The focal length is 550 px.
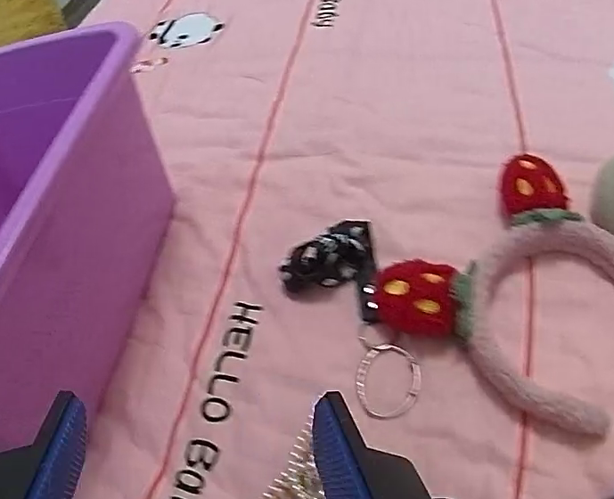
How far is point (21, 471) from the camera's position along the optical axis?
3.14 inches

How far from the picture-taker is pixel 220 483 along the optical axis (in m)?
0.347

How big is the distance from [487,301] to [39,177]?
0.301 meters

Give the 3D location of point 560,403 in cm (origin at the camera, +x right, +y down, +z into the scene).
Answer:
(16.3, 9.1, 31.0)

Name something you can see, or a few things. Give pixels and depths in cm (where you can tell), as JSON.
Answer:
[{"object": "purple bin", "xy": [53, 244], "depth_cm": 31.7}, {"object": "strawberry headband", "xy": [485, 328], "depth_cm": 35.1}, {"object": "ring bangle", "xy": [388, 380]}, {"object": "black bow", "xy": [325, 254], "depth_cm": 40.8}]

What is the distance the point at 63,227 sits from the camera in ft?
1.067

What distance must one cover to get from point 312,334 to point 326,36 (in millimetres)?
395

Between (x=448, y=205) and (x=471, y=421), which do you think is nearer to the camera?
(x=471, y=421)

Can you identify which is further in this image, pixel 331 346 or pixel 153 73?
pixel 153 73

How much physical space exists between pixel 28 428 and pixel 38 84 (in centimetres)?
31.8

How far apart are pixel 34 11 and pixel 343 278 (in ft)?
5.291

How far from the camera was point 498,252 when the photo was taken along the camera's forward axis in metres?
0.382

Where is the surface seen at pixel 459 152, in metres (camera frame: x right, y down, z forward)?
(0.140, -0.087, 0.482)

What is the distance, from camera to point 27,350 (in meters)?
0.298

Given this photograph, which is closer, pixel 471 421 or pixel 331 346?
pixel 471 421

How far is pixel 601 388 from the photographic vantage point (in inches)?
12.92

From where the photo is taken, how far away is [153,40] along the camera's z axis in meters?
0.718

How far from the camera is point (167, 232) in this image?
496 millimetres
